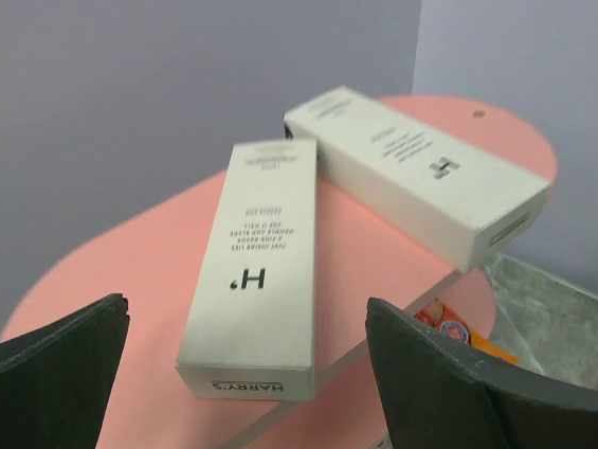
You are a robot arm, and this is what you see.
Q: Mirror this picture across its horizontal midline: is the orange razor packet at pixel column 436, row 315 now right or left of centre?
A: Right
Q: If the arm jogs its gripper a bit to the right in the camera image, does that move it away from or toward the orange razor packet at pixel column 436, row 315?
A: Toward
